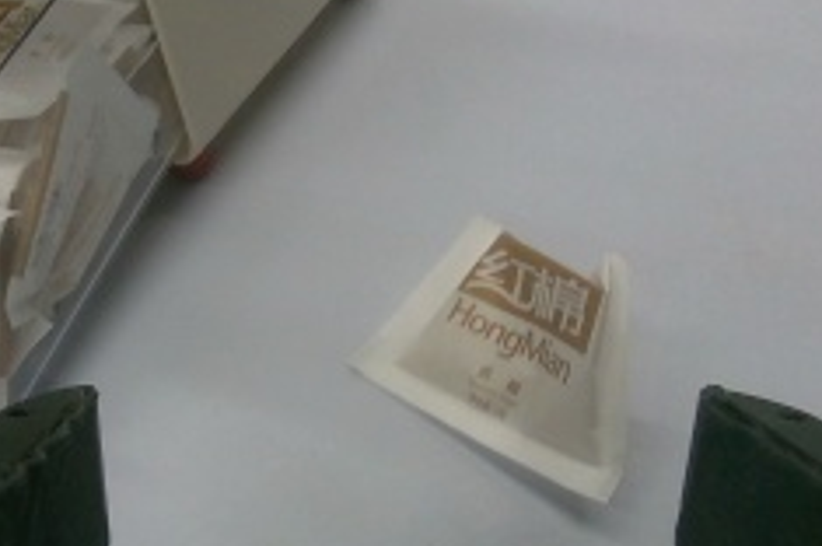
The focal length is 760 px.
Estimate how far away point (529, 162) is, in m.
0.224
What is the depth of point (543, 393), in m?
0.158
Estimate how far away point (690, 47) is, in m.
0.249
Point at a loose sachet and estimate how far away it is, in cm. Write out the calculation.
Pixel: (508, 351)
Endpoints: (476, 439), (568, 266)
Apparent size = √((568 − 476)² + (439 − 266)²) = 196 px
Real size ≈ 4.1 cm
Distance from the camera = focal length × real size / apparent size = 760 × 4.1 / 196 = 15.9 cm
